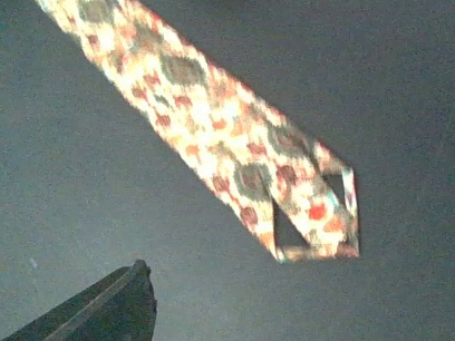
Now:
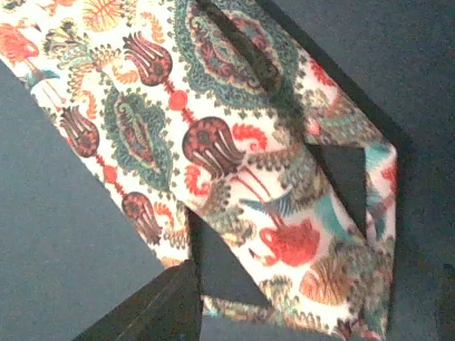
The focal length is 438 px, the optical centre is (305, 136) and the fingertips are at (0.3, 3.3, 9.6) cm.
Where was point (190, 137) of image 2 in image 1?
[278, 172]
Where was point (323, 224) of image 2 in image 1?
[329, 202]
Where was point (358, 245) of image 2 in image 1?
[343, 211]
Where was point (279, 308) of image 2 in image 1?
[313, 244]
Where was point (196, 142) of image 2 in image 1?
[281, 173]
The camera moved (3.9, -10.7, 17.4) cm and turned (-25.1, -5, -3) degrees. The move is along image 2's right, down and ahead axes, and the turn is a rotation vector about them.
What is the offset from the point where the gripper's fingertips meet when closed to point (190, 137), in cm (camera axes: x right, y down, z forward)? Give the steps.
Same point in image 1: (278, 172)
Lens distortion: small
Corrected for the turn = (278, 172) rotated by (25.1, 5, 3) degrees = (320, -27)
Shift in y = -27 − 137 = -164 px
Pixels from centre = -27 − 136 = -163 px
Depth = (focal length × move down − pixels from centre × move ahead) ÷ shift = (438 × (-10.7) − (-163) × 17.4) ÷ (-164) = (-4686.6 − (-2836.2)) ÷ (-164) = -1850.4 ÷ (-164) = 11.3 cm
Right of the camera = (x − centre x) × depth ÷ focal length = (190 − 305) × 11.3 ÷ 438 = -3.0 cm
Down from the camera = (y − centre y) × depth ÷ focal length = (137 − 136) × 11.3 ÷ 438 = 0.0 cm
Offset = (right, down, depth) − fingertips = (-3.0, 0.0, 11.3) − (0.3, 3.3, 9.6) = (-3.3, -3.3, 1.7) cm
Between the fingers? no
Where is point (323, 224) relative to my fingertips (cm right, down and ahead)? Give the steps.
Same point in image 1: (329, 202)
Lens distortion: small
Corrected for the turn = (329, 202) rotated by (25.1, 5, 3) degrees = (371, 8)
Shift in y = 8 − 224 = -216 px
Pixels from centre = 8 − 136 = -128 px
Depth = (focal length × move down − pixels from centre × move ahead) ÷ shift = (438 × (-10.7) − (-128) × 17.4) ÷ (-216) = (-4686.6 − (-2227.2)) ÷ (-216) = -2459.4 ÷ (-216) = 11.4 cm
Right of the camera = (x − centre x) × depth ÷ focal length = (323 − 305) × 11.4 ÷ 438 = 0.5 cm
Down from the camera = (y − centre y) × depth ÷ focal length = (224 − 136) × 11.4 ÷ 438 = 2.3 cm
Offset = (right, down, depth) − fingertips = (0.5, 2.3, 11.4) − (0.3, 3.3, 9.6) = (0.2, -1.0, 1.8) cm
Between the fingers? no
